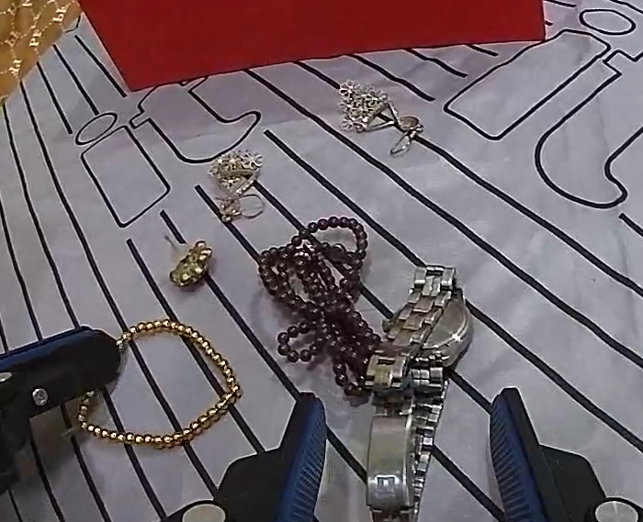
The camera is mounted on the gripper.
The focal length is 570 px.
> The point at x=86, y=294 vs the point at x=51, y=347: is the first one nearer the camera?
No
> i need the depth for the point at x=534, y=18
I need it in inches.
Approximately 8.6 inches.
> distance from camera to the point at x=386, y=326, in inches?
It's 6.4 inches away.
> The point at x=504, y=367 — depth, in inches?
5.9 inches, roughly.
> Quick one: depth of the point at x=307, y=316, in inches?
Approximately 6.9 inches.
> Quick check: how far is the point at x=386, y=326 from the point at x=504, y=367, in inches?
1.4 inches or so.
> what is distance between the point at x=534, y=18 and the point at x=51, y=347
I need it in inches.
The distance is about 9.0 inches.
